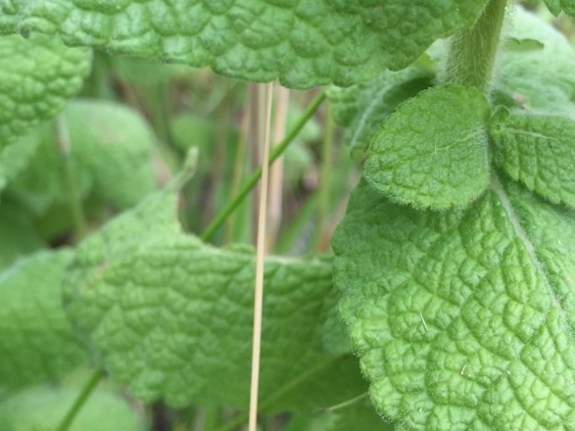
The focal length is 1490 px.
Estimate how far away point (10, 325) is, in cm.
19.8
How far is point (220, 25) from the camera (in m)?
0.133
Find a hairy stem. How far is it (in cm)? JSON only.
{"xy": [477, 48], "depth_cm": 15.1}
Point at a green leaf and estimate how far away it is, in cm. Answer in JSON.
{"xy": [203, 314], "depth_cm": 17.0}
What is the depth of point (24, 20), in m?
0.130
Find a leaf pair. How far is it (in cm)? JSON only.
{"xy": [486, 141], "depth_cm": 14.9}
